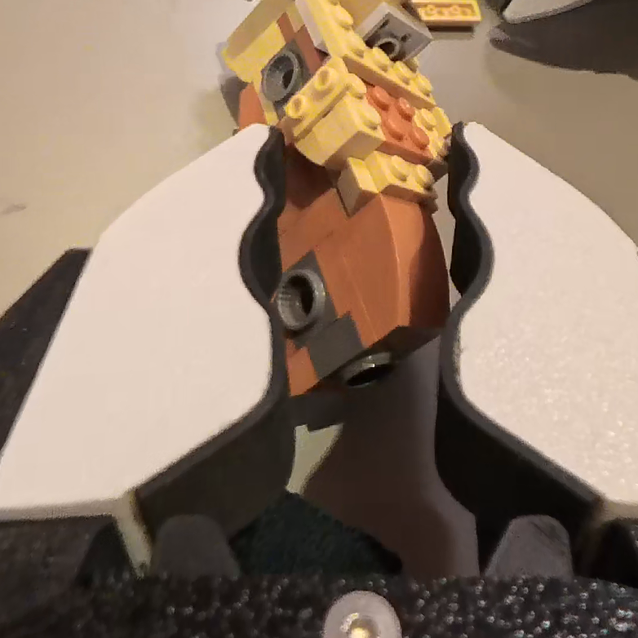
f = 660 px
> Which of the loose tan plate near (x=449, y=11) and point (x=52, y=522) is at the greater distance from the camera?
loose tan plate near (x=449, y=11)
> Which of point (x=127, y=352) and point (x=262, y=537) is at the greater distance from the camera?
point (x=262, y=537)
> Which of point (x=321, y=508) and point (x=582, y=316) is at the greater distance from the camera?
point (x=321, y=508)
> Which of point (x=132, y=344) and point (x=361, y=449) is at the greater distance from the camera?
point (x=361, y=449)
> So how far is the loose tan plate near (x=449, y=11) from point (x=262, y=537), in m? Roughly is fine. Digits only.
0.15
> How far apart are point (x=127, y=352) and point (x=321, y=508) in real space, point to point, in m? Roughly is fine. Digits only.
0.09
